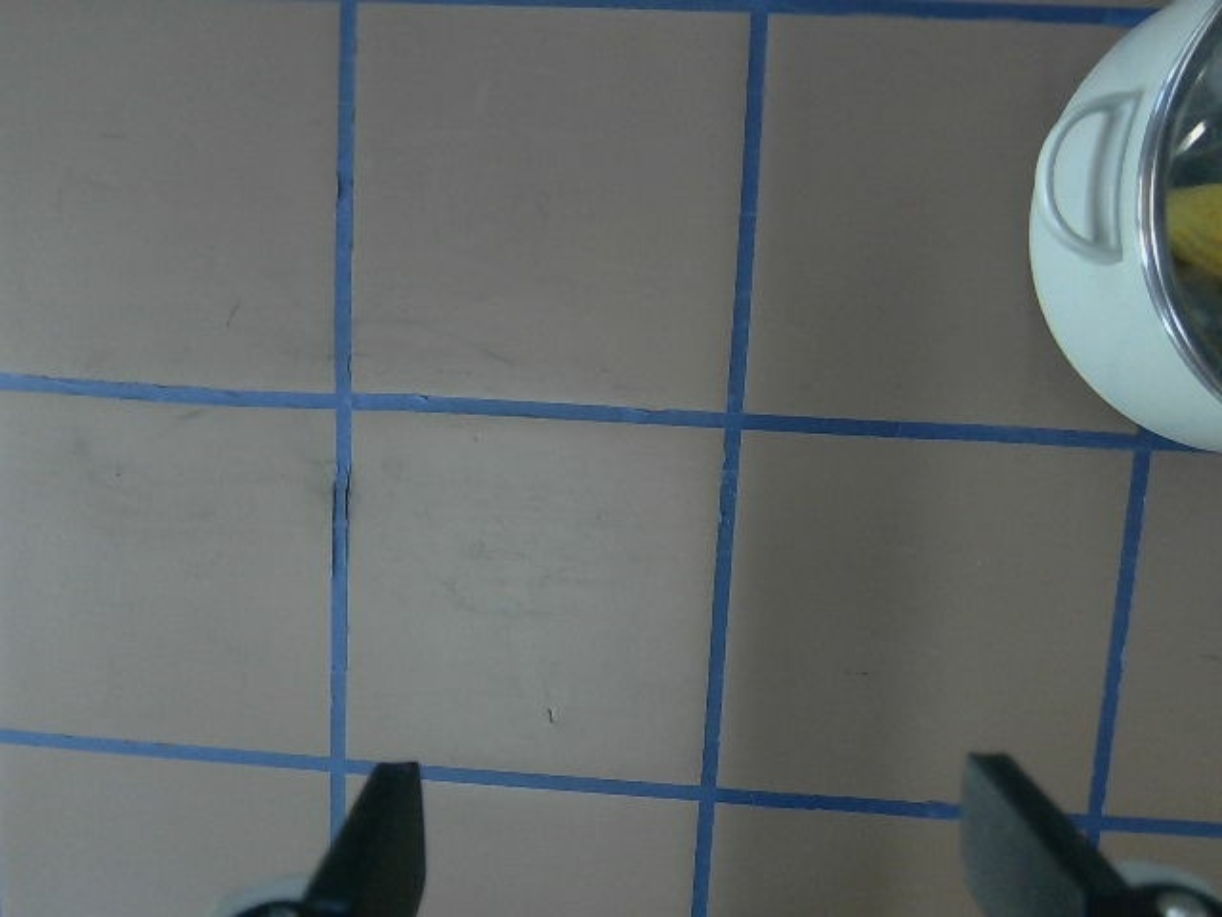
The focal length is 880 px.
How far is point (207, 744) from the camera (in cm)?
57.9
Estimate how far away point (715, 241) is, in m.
0.52
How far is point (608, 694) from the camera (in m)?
0.56
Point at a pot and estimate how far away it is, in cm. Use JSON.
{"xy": [1125, 266], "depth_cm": 39.8}
